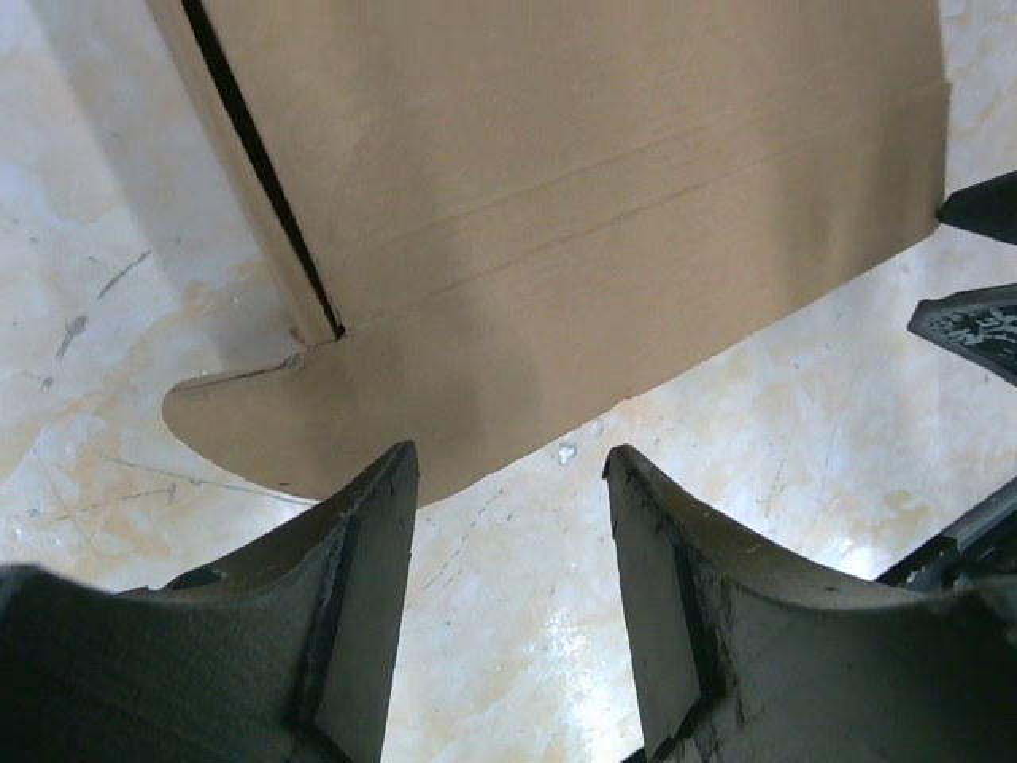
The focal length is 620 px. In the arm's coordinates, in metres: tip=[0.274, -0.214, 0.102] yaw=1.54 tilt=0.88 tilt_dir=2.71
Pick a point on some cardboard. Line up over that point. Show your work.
Cardboard: at (556, 199)
Where the gripper would land: (474, 440)
Gap right in the picture ≈ 0.021 m
Gap up in the picture ≈ 0.068 m
Picture right, in the arm's axes = (cos(yaw), sin(yaw)) = (cos(1.54), sin(1.54)) = (0.031, 1.000)
Picture up, in the arm's axes = (-sin(yaw), cos(yaw)) = (-1.000, 0.031)
Move = gap right · picture right + gap up · picture up = 0.021 · (0.031, 1.000) + 0.068 · (-1.000, 0.031) = (-0.067, 0.023) m
New position = tip + move = (0.274, -0.214) + (-0.067, 0.023) = (0.207, -0.191) m
Distance to move = √((-0.067)² + 0.023²) = 0.071 m
Lined up before moving (within 0.02 m)? 0.071 ≥ 0.02, so no
